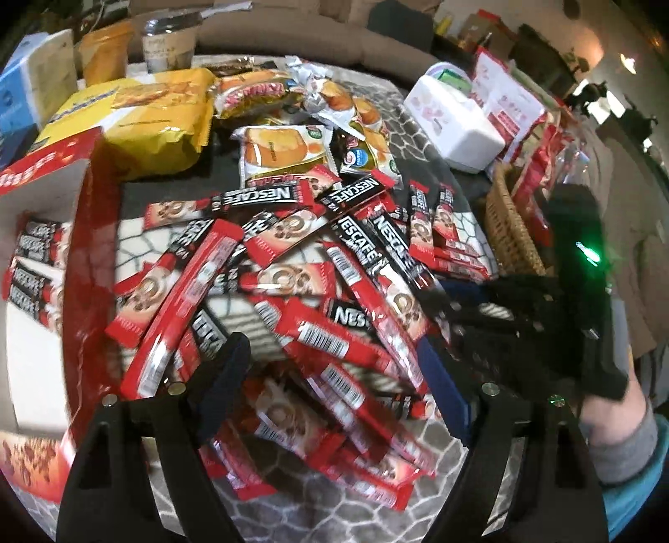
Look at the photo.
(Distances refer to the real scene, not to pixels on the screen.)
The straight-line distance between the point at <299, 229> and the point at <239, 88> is 5.8 inches.
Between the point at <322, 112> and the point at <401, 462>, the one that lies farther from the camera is the point at <322, 112>.
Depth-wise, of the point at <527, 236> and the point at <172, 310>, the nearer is the point at <172, 310>.
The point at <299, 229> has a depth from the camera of 7.4 inches.
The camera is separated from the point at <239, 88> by 7.1 inches.
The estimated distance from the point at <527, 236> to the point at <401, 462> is 9.9 inches.
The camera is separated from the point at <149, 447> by 4.2 inches.
